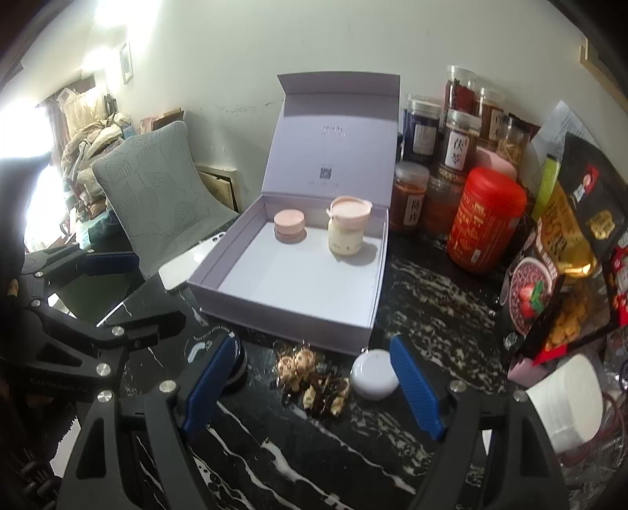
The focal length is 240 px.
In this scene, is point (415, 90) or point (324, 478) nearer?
point (324, 478)

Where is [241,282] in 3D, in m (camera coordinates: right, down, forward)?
(-0.102, 0.016, 0.340)

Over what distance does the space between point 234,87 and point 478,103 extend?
29.90 inches

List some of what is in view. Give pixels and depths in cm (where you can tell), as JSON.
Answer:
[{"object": "small pink jar", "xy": [289, 226], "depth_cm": 37.9}, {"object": "open lilac gift box", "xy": [283, 314], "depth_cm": 24.3}, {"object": "pink cap", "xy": [348, 226], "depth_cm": 32.7}, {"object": "white cup", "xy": [565, 396]}, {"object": "black round tin", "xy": [200, 345], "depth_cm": 23.8}, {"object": "small white round case", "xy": [373, 375], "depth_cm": 20.7}]

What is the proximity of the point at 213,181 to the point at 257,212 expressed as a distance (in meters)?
0.771

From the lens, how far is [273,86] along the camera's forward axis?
55.7cm

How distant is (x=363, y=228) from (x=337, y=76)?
0.286 meters

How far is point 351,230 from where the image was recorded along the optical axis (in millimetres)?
333

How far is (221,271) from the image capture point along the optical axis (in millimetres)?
337

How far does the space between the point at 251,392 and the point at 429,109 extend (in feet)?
1.566

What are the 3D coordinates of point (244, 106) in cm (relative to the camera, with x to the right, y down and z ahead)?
(-23.4, -57.0, 66.9)

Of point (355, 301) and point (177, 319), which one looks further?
point (355, 301)

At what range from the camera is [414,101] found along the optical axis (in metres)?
0.306

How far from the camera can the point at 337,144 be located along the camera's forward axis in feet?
1.220

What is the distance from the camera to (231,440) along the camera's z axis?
19.2cm

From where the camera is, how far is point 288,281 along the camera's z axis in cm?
33.9

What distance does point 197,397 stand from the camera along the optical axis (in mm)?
70

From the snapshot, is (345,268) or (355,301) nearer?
(355,301)
